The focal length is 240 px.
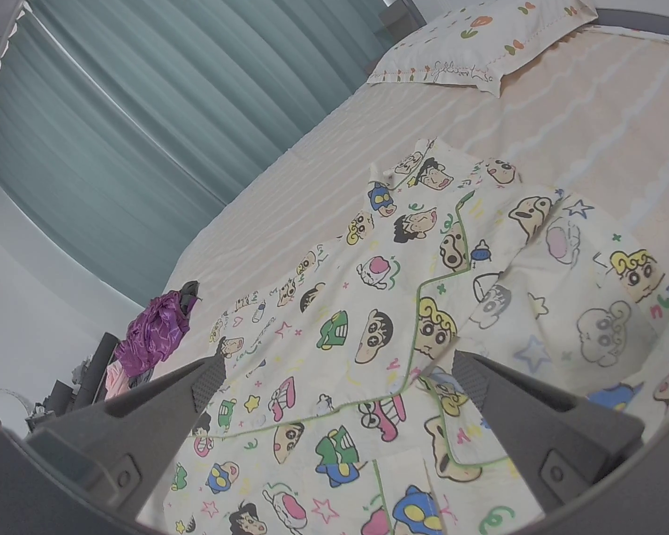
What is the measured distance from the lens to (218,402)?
0.32m

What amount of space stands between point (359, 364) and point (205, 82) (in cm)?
163.1

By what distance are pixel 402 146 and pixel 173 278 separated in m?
1.32

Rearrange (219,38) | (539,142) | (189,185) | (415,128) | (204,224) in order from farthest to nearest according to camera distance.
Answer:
(204,224)
(189,185)
(219,38)
(415,128)
(539,142)

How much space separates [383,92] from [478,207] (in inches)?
28.35

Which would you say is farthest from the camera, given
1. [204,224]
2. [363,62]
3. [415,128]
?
[204,224]

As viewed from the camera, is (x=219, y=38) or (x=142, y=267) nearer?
(x=219, y=38)

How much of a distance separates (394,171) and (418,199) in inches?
4.57

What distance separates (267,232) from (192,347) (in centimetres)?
33.3

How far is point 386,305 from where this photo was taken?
232 mm

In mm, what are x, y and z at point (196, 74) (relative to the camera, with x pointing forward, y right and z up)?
(1023, -813, 1098)

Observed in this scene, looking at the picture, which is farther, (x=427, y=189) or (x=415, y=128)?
(x=415, y=128)

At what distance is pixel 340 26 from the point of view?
99.1cm

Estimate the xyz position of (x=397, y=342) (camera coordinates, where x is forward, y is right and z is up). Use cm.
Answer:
(20.3, 5.4, -6.5)

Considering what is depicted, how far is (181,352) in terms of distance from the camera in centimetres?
53.9

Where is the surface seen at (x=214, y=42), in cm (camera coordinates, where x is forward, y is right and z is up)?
(92.2, -68.7, 124.2)

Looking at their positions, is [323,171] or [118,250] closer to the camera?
[323,171]

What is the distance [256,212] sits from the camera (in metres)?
0.79

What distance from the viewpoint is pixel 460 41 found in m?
0.32

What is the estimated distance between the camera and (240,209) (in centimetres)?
100.5

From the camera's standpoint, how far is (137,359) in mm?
601

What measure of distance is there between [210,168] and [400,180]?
1.50 m

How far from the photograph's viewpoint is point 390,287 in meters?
0.24
